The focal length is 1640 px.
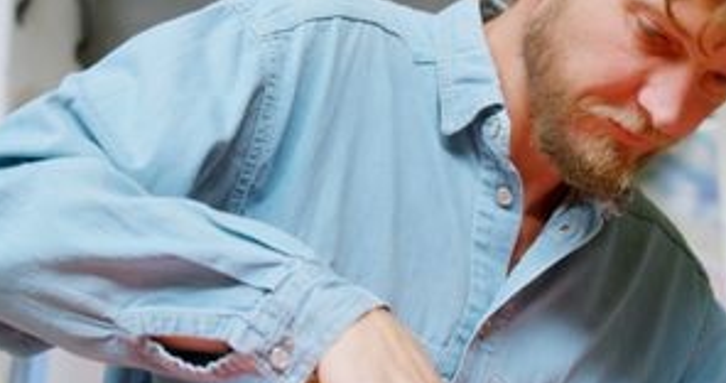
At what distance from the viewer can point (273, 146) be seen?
1061mm

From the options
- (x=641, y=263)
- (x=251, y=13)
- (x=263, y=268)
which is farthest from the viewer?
(x=641, y=263)

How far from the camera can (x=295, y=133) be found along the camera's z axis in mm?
1075

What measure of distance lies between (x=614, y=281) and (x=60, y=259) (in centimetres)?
48

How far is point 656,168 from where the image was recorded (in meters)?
2.75

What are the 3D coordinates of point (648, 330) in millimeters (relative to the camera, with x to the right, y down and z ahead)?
(215, 105, 1238)

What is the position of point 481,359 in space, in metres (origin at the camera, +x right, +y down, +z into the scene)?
(0.08, 0.11, 1.12)

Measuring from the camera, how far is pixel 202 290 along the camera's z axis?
0.88 metres

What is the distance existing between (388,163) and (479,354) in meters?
0.14

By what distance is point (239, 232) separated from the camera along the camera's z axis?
2.91ft

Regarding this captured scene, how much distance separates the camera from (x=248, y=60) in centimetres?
103

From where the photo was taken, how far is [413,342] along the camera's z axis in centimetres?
85

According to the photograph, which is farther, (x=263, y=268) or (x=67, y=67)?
(x=67, y=67)

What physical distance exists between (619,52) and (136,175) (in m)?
0.37

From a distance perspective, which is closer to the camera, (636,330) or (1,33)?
(636,330)

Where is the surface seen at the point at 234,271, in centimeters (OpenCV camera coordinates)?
(-7, 4, 87)

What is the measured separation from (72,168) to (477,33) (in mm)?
374

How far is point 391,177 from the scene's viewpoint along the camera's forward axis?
1.11 metres

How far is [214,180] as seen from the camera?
1.05 metres

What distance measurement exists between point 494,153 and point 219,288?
0.34 meters

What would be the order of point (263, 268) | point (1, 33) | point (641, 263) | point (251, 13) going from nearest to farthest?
point (263, 268)
point (251, 13)
point (641, 263)
point (1, 33)

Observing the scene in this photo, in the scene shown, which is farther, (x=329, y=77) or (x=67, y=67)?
(x=67, y=67)

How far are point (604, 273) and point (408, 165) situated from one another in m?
0.19
